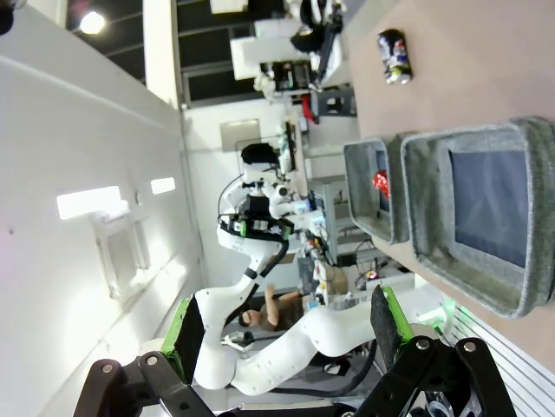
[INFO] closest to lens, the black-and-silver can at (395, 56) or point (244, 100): The black-and-silver can at (395, 56)
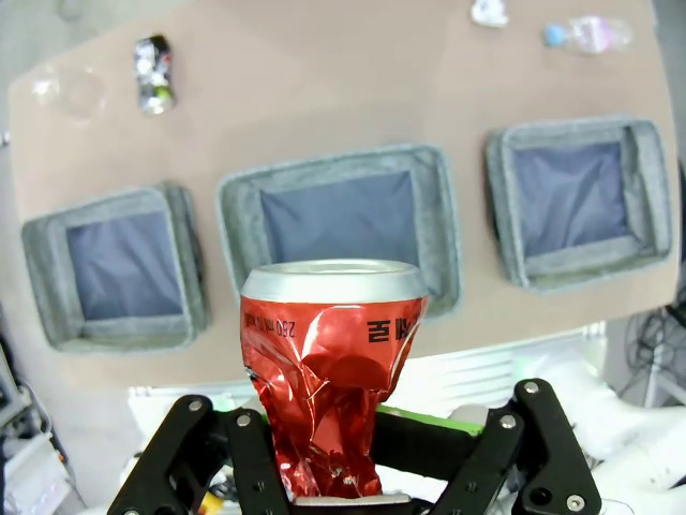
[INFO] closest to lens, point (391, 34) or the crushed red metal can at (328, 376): The crushed red metal can at (328, 376)
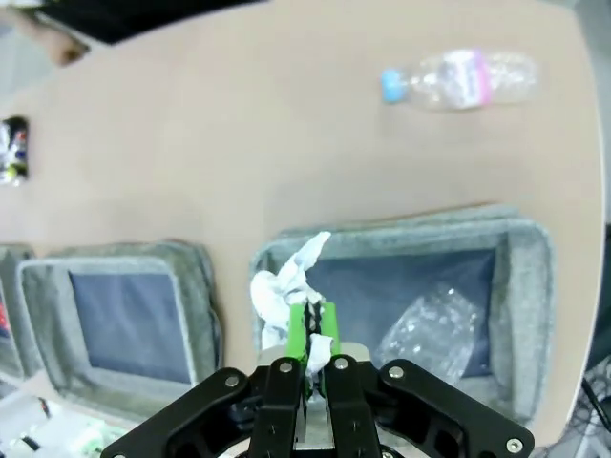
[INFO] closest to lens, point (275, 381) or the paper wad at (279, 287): Point (275, 381)
